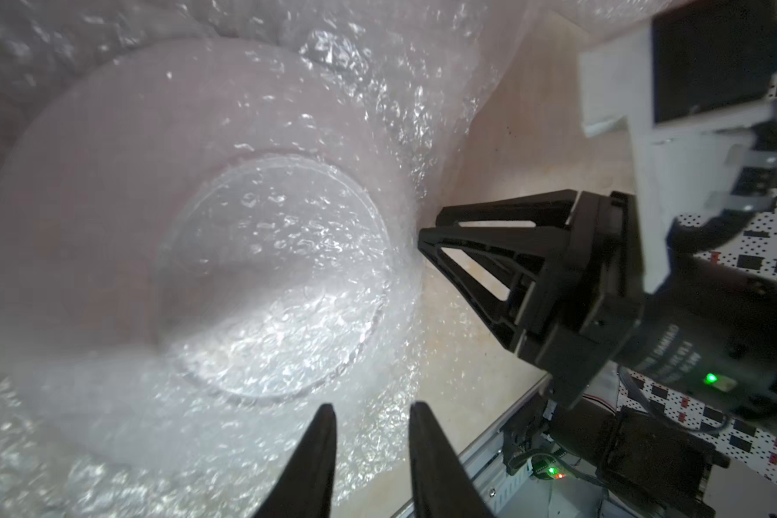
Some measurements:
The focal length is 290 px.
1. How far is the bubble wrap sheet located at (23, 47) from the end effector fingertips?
about 15.5 centimeters
